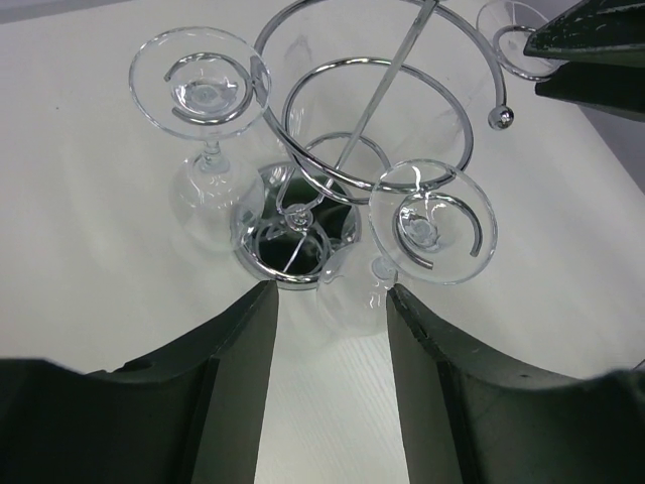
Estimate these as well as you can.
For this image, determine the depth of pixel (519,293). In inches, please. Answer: The camera is 19.0 in from pixel (519,293).
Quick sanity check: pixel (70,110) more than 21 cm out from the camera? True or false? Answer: true
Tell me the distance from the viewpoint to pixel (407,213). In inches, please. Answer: Looks like 8.1 in.
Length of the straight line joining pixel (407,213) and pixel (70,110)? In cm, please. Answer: ~41.4 cm
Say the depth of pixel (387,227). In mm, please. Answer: 199 mm.
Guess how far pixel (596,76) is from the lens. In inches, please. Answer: The depth is 9.5 in.
